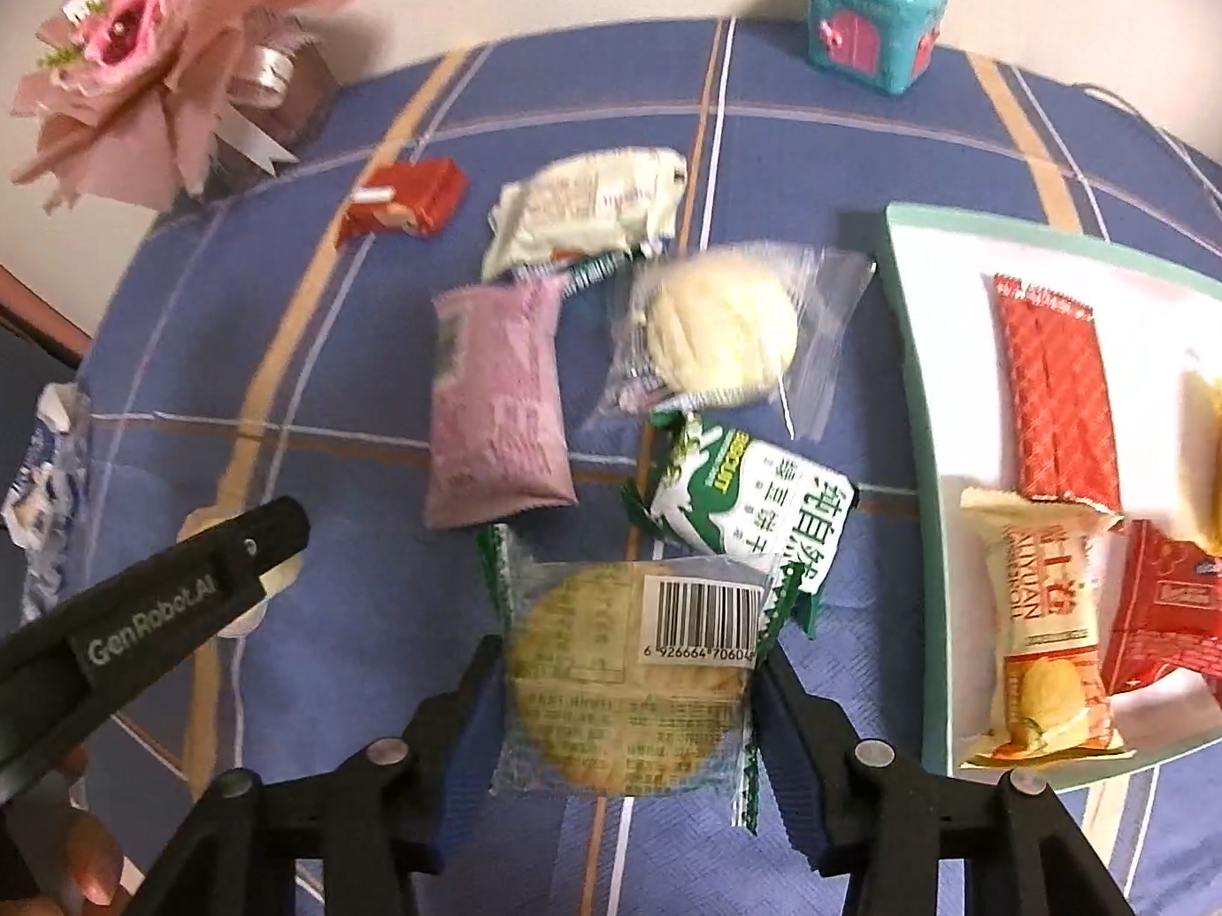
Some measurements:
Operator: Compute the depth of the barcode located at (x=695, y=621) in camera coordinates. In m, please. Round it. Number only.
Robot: 0.11
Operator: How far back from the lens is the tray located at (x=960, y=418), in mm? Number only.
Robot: 186
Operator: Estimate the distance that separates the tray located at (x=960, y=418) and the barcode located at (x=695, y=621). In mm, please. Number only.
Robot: 155
